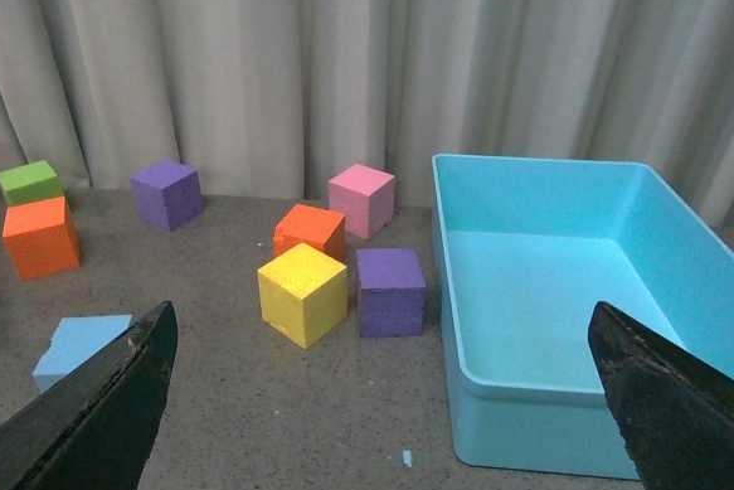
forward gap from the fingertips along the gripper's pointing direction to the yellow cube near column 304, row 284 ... 0.270 metres.
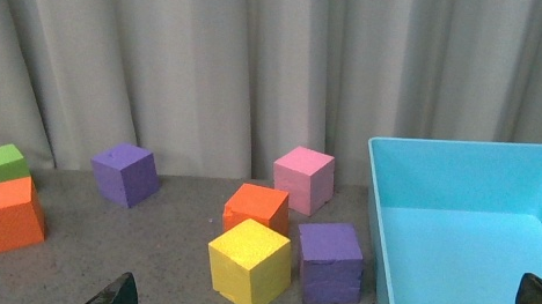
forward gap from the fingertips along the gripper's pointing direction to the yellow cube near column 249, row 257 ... 0.272 metres.
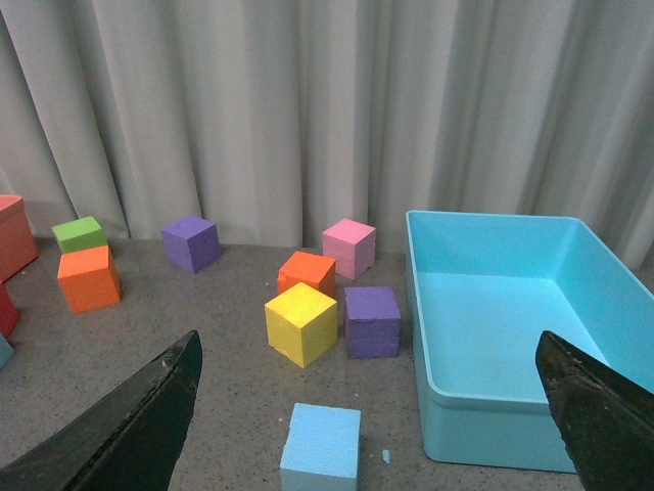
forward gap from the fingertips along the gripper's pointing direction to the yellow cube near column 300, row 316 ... 0.271 metres.
